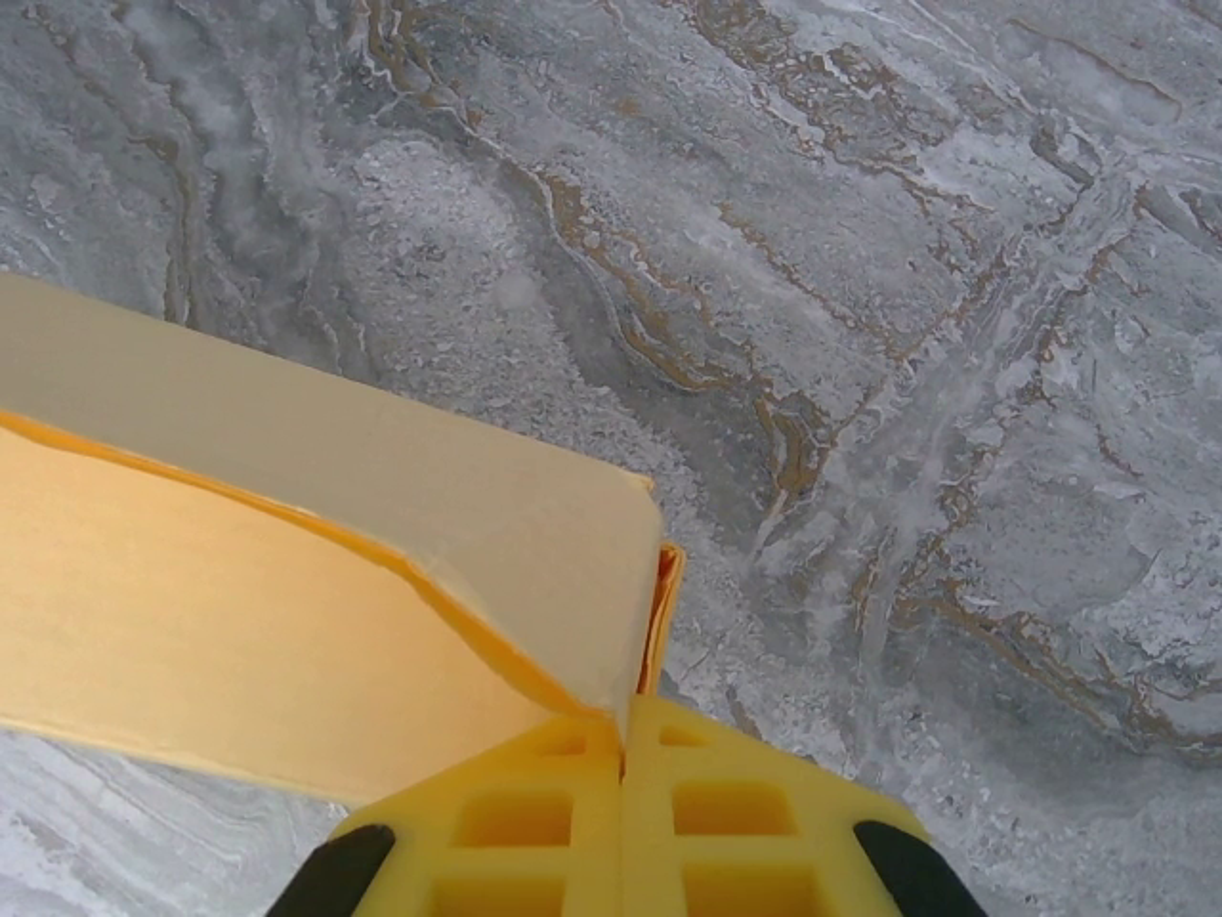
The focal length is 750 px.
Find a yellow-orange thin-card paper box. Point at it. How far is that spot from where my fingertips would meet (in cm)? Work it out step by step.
Where the fingertips would meet: at (621, 741), depth ≈ 9.3 cm
Yellow-orange thin-card paper box: at (281, 574), depth ≈ 8.4 cm
Forward = object depth - fingertip depth = 8.4 - 9.3 = -0.9 cm
Right of the fingertips ≈ -3.9 cm
Down from the fingertips ≈ -2.2 cm
Straight-line distance = sqrt(forward^2 + right^2 + down^2) = sqrt((-0.9)^2 + (-3.9)^2 + (-2.2)^2) = 4.6 cm
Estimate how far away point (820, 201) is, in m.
0.238
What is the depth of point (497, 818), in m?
0.073
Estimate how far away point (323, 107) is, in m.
0.228
